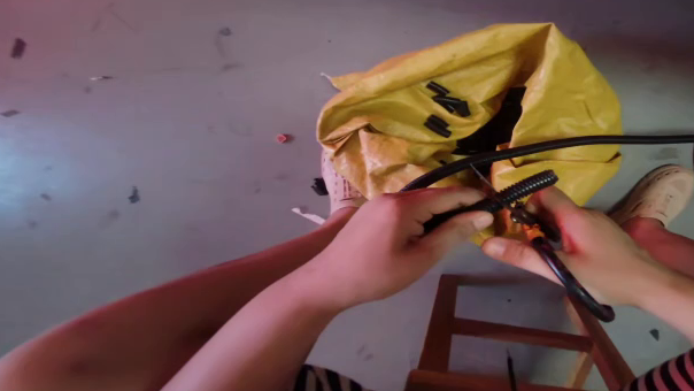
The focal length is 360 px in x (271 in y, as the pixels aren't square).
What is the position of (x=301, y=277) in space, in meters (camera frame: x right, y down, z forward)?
(-0.022, 0.064, 0.261)

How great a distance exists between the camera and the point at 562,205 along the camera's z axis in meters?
0.246

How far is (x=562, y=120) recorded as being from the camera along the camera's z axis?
479 mm

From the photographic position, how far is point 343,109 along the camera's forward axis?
1.824 feet

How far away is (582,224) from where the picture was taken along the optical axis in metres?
0.231

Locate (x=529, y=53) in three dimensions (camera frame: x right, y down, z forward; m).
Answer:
(0.256, -0.282, 0.471)

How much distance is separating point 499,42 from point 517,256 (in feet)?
1.224

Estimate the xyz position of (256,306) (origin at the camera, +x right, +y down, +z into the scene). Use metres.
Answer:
(-0.045, 0.084, 0.270)

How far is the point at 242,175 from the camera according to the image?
831 mm

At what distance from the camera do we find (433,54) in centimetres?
46.1

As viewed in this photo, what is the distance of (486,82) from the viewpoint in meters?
0.521

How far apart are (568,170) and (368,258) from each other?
398 mm

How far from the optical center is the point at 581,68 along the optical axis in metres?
0.400

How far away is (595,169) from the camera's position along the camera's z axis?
1.577ft

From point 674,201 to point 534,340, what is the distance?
0.407 meters

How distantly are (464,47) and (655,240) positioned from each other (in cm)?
48.9
